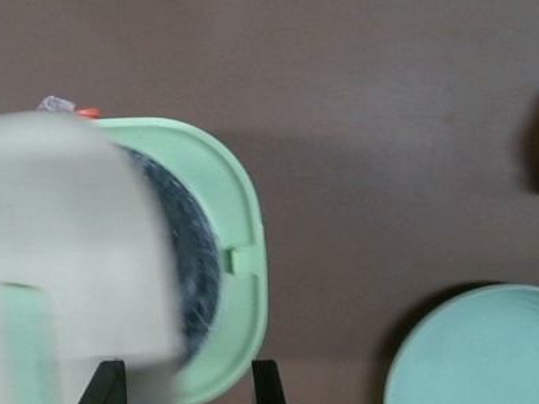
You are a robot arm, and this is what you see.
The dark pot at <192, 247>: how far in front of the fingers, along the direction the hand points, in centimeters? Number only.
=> 10.4
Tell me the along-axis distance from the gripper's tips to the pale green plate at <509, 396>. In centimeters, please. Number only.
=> 25.9
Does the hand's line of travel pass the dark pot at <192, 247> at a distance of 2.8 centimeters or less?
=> Yes.
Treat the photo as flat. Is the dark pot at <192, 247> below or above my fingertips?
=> Above.
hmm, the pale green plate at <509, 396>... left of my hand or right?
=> right
